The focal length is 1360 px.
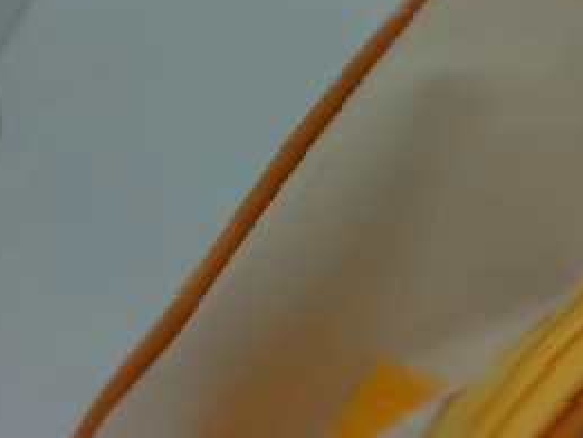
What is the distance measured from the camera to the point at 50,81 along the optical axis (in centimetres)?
50.7

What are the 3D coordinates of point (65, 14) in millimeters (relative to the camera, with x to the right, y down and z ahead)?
(-91, -83, 542)

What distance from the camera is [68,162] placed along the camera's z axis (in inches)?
18.33

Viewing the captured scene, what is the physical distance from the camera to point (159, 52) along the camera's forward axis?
49.9 cm

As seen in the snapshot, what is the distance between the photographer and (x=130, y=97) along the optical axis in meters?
0.482

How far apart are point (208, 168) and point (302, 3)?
0.088 meters

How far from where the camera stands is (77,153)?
46.8 cm

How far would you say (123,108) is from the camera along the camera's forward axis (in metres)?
0.479

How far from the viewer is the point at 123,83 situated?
1.611ft

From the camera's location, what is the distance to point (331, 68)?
457 millimetres

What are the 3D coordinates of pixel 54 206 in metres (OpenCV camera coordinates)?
(-0.079, -0.004, 0.449)

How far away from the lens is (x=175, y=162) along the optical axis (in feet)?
1.463

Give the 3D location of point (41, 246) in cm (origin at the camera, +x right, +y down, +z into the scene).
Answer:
(-8.0, 0.9, 43.5)
